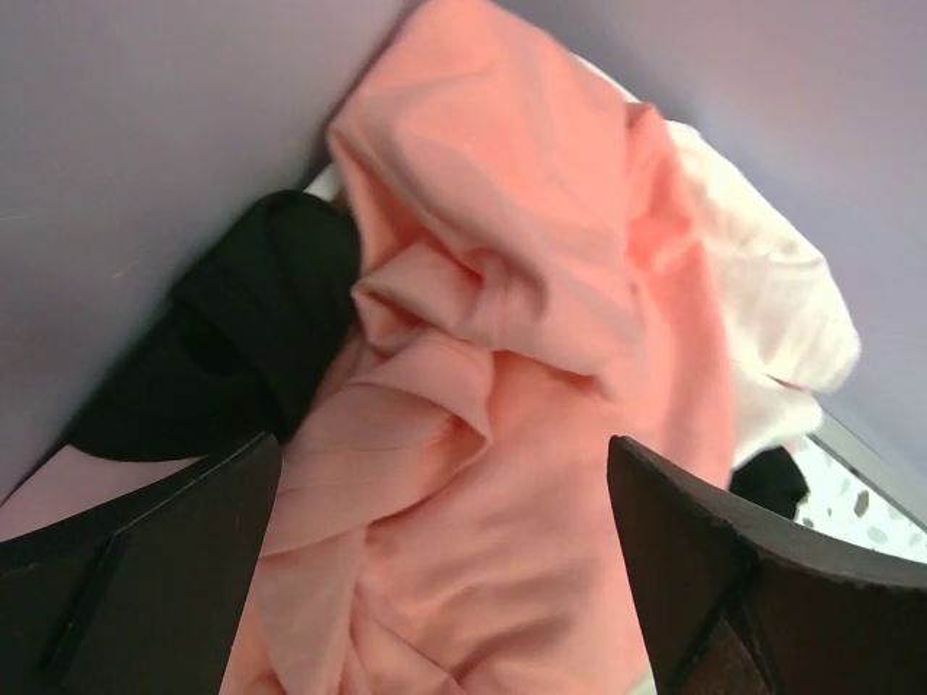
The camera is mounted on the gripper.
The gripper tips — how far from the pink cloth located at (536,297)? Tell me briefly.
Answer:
Roughly 5.8 cm.
